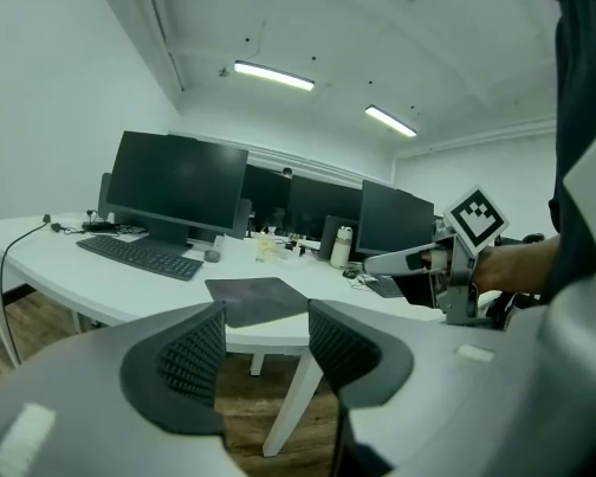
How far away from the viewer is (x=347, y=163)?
3.778 metres

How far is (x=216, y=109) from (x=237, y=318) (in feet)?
13.422

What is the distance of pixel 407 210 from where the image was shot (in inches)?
33.70

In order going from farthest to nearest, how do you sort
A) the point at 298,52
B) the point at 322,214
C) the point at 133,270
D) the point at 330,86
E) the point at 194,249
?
the point at 330,86 > the point at 298,52 > the point at 322,214 > the point at 194,249 > the point at 133,270

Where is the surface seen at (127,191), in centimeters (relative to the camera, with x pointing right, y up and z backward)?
(-63.4, 16.0, -46.9)

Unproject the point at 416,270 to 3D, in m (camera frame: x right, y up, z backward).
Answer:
(0.154, -0.044, -0.217)

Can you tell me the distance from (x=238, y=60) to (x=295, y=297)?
3.000 m

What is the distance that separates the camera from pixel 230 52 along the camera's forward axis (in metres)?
1.885

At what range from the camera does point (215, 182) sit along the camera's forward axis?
22.44 inches

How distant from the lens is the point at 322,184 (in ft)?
3.663

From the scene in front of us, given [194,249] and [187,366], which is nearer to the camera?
[187,366]

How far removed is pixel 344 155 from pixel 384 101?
1.420 meters

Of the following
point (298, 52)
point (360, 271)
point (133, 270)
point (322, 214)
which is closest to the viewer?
point (133, 270)

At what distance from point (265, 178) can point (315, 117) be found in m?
3.354

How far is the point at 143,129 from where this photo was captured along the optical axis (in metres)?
1.689

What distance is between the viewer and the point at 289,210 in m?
1.133

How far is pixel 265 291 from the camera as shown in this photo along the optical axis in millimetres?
488

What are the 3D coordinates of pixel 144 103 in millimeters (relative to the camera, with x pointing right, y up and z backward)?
(-2103, 1858, -1495)

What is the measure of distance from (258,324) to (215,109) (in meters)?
4.115

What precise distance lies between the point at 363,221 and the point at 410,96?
3563mm

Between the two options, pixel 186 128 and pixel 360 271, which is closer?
pixel 360 271

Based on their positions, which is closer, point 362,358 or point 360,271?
point 362,358

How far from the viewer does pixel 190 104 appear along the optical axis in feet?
8.844
